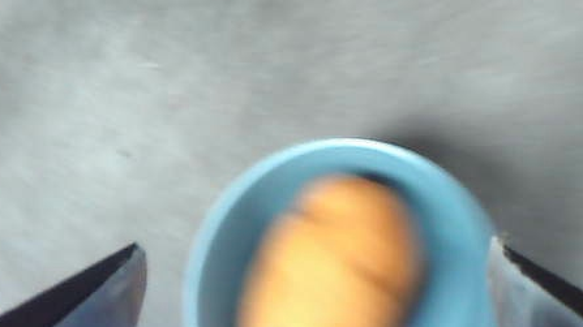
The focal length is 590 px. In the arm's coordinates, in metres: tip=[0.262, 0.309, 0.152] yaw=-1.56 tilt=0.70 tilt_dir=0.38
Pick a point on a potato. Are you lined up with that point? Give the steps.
Potato: pixel (328, 289)
Where the gripper would land if lowered vertically: (391, 277)
Gap right in the image ≈ -0.023 m
Gap up in the image ≈ -0.005 m
Image right, in the arm's axes = (cos(yaw), sin(yaw)) = (cos(-1.56), sin(-1.56)) = (0.011, -1.000)
Image up, in the arm's axes = (-sin(yaw), cos(yaw)) = (1.000, 0.011)
Move = gap right × image right + gap up × image up = -0.023 × (0.011, -1.000) + (-0.005) × (1.000, 0.011) = (-0.005, 0.023) m
Target = tip + move = (0.262, 0.309) + (-0.005, 0.023) = (0.257, 0.332) m
Distance to move = √((-0.005)² + 0.023²) = 0.024 m
Lined up (within 0.02 m)? 0.024 ≥ 0.02, so no
